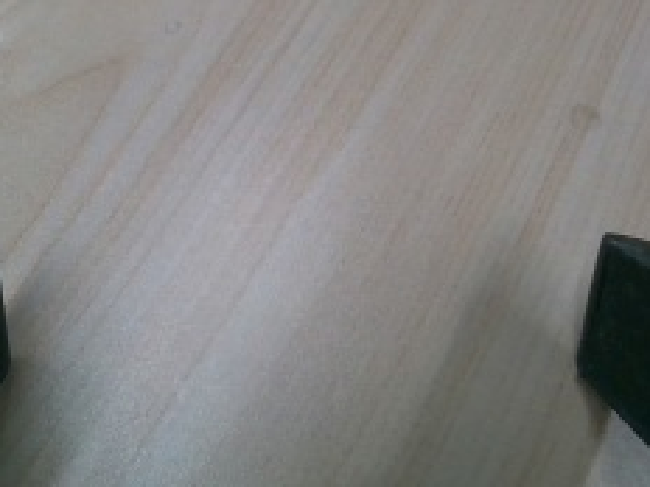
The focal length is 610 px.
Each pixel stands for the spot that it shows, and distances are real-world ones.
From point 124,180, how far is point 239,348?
0.039m

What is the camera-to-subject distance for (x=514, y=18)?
0.461 ft

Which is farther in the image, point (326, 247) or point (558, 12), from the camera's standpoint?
point (558, 12)

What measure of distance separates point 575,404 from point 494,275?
0.024m

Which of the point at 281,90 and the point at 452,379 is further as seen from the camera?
the point at 281,90

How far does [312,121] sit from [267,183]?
0.017 metres

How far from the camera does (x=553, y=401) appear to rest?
0.105 meters

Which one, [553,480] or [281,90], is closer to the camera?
[553,480]

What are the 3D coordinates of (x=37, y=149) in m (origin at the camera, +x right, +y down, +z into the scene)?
(-0.056, -0.018, 0.111)

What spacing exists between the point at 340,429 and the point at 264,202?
0.042 metres

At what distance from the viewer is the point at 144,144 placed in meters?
0.114

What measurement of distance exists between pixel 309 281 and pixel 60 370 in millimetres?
44

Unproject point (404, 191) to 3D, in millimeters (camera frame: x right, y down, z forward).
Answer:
(14, -10, 118)

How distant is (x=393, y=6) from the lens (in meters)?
0.138

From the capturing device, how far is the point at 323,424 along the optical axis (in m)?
0.098

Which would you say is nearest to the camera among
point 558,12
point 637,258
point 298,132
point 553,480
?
point 637,258

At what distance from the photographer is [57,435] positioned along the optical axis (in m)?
0.091

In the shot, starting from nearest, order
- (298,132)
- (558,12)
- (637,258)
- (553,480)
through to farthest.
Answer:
(637,258) < (553,480) < (298,132) < (558,12)

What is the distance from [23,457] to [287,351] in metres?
0.044

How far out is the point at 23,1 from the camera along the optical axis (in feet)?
0.412

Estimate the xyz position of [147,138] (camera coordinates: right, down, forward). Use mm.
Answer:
(-35, -21, 115)

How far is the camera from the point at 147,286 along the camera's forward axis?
0.337ft

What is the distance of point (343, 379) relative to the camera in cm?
10.1
